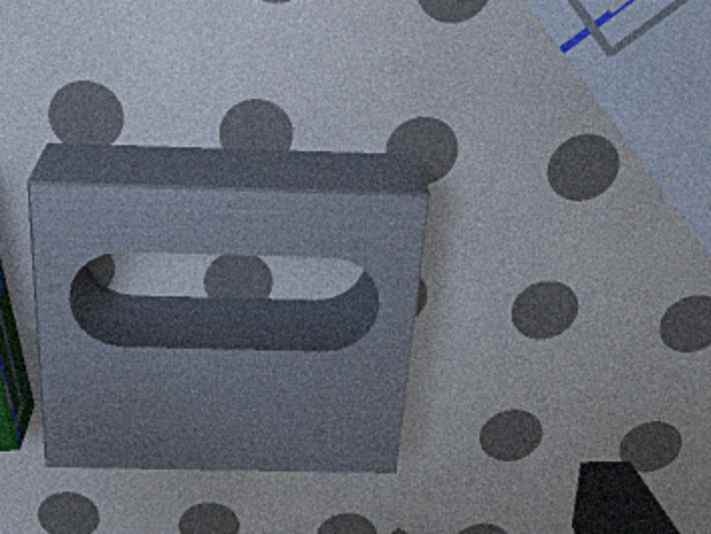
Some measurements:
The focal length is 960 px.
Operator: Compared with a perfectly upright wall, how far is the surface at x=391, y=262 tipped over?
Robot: 90 deg
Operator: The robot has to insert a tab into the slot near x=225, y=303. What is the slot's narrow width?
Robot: 1.9 cm
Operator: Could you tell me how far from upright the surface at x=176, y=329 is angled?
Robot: 0 deg
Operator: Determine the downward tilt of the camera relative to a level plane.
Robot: 62 deg
